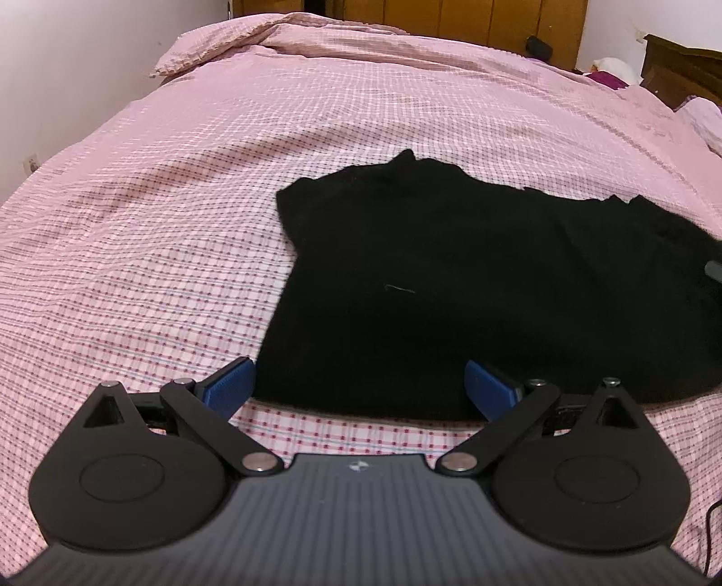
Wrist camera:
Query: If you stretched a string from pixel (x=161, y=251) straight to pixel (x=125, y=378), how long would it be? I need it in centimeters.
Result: 10.3 centimeters
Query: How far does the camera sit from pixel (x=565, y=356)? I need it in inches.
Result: 6.1 inches
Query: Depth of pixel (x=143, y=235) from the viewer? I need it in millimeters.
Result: 244 millimeters
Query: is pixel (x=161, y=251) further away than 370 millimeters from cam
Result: Nope
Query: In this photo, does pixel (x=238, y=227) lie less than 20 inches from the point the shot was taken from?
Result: Yep
